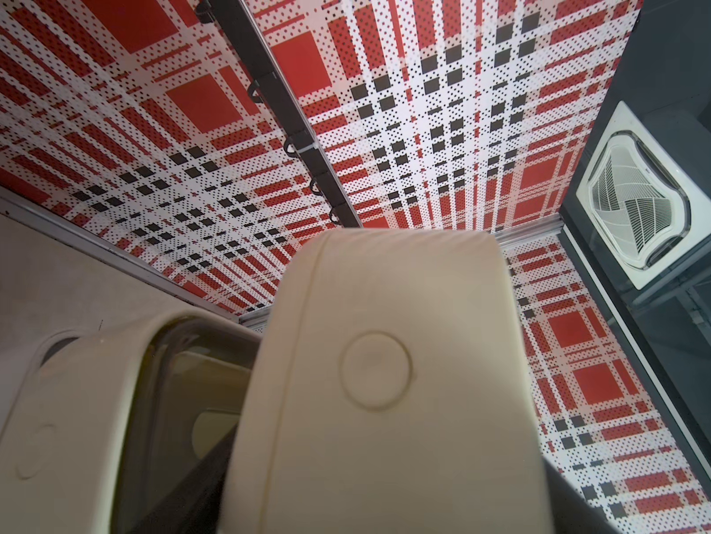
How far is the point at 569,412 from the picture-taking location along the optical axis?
599mm

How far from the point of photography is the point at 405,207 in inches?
25.37

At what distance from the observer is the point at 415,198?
624mm

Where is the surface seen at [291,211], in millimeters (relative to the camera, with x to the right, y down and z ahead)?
(-130, -107, 625)

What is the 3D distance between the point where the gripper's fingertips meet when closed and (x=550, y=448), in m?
0.690

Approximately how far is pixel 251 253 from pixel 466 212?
51.9 centimetres

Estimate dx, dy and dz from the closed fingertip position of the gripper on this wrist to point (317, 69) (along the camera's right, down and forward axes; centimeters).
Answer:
(-5.4, -29.3, 30.0)

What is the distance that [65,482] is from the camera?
10.9 centimetres

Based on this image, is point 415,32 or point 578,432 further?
point 578,432

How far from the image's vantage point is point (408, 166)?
0.550 metres

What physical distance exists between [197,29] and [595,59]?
1.790ft

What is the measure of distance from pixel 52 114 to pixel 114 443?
0.522 meters

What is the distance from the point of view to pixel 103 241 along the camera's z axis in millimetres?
607

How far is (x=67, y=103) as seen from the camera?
41.5 cm

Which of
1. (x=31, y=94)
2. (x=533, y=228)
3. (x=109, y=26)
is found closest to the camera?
(x=109, y=26)

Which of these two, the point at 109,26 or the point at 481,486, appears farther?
the point at 109,26

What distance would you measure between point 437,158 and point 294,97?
0.886 ft

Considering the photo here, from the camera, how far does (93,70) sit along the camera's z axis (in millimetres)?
385

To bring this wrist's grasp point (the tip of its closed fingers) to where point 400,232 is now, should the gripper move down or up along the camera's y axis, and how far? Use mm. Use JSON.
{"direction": "up", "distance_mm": 58}

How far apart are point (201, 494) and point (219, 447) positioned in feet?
0.052

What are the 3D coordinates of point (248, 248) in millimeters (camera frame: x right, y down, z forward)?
(-250, -40, 721)

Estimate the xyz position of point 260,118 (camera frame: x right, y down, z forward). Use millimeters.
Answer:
(-140, -206, 451)

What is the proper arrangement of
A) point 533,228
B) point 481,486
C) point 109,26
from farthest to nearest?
point 533,228
point 109,26
point 481,486

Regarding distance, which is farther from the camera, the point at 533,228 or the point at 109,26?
the point at 533,228

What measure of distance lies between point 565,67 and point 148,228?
0.794m

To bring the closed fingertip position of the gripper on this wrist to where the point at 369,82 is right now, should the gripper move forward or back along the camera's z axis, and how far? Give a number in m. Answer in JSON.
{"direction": "forward", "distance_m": 0.319}

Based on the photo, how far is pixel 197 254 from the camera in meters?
0.721
